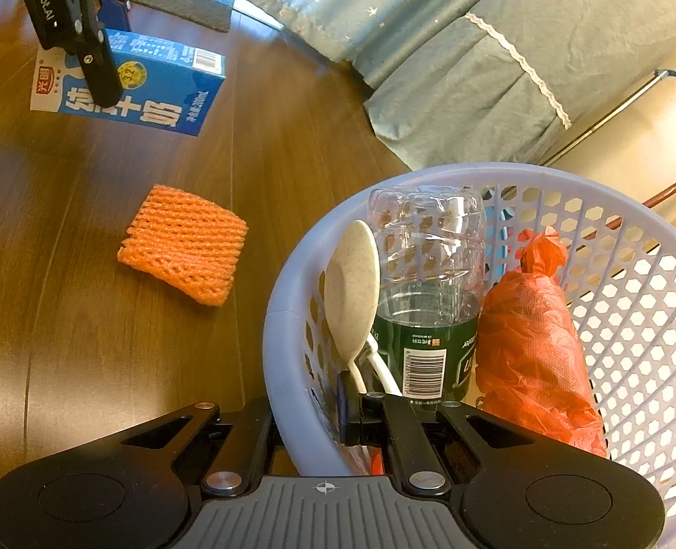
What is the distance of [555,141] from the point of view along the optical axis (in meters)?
0.605

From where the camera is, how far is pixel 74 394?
15.3cm

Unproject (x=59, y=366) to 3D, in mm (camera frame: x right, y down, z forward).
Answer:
(-170, 53, 155)

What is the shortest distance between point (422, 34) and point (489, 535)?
3.074 ft

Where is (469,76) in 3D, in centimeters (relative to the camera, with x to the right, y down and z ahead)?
(28.6, -43.2, 62.3)

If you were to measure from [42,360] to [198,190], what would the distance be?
0.672 ft

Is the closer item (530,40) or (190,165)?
(190,165)

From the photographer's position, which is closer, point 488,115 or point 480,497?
point 480,497

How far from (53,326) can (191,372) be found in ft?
0.333

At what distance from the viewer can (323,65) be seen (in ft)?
2.508

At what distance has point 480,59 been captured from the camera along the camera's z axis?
59.0cm

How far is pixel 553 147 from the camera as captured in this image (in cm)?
61.8

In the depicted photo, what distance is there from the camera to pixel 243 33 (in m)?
0.600

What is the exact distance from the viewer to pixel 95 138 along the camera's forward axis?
0.247m

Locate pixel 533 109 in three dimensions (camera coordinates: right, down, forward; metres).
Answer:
(0.418, -0.358, 0.592)

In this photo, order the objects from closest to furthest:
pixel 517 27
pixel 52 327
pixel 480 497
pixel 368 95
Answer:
pixel 480 497 → pixel 52 327 → pixel 517 27 → pixel 368 95

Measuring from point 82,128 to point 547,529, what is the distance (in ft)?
1.279

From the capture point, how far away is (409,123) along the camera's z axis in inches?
27.99

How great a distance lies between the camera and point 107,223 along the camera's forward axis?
22.2cm

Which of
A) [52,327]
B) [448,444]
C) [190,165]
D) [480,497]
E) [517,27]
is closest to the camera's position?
[480,497]

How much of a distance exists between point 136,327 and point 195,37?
544mm

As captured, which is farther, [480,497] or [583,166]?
[583,166]

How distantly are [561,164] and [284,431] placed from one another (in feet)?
2.603
